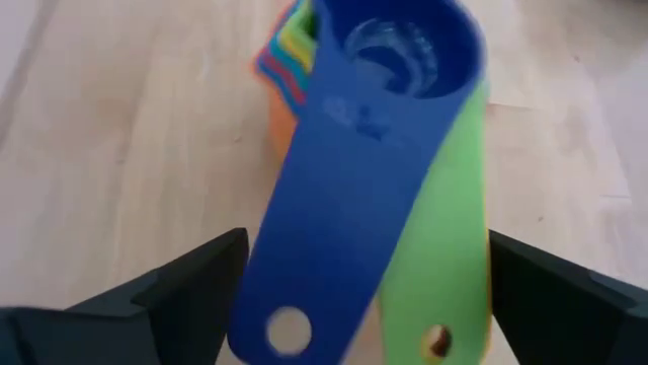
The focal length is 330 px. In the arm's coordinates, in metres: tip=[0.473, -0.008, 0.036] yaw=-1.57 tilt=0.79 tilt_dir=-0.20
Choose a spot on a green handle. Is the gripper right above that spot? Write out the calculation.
Green handle: at (444, 252)
Where the gripper would land: (356, 240)
Offset right in the image ≈ 0.016 m
Offset up in the image ≈ -0.008 m
Image right, in the arm's axes = (cos(yaw), sin(yaw)) = (cos(-1.57), sin(-1.57)) = (0.001, -1.000)
Image up, in the arm's axes = (-sin(yaw), cos(yaw)) = (1.000, 0.001)
Move = offset right · image right + offset up · image up = 0.016 · (0.001, -1.000) + (-0.008) · (1.000, 0.001) = (-0.008, -0.016) m
New position = tip + move = (0.473, -0.008) + (-0.008, -0.016) = (0.465, -0.024) m
Distance to move = √((-0.008)² + (-0.016)²) = 0.018 m
Lined up (within 0.02 m)? 0.018 < 0.02, so yes
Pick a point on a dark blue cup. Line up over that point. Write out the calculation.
Dark blue cup: at (406, 61)
Where the gripper would land: (356, 240)
Offset right in the image ≈ 0.006 m
Offset up in the image ≈ 0.045 m
Image right, in the arm's axes = (cos(yaw), sin(yaw)) = (cos(-1.57), sin(-1.57)) = (0.001, -1.000)
Image up, in the arm's axes = (-sin(yaw), cos(yaw)) = (1.000, 0.001)
Move = offset right · image right + offset up · image up = 0.006 · (0.001, -1.000) + 0.045 · (1.000, 0.001) = (0.045, -0.006) m
New position = tip + move = (0.473, -0.008) + (0.045, -0.006) = (0.518, -0.014) m
Distance to move = √(0.045² + (-0.006)²) = 0.045 m
Lined up already (within 0.02 m)? 0.045 ≥ 0.02, so no
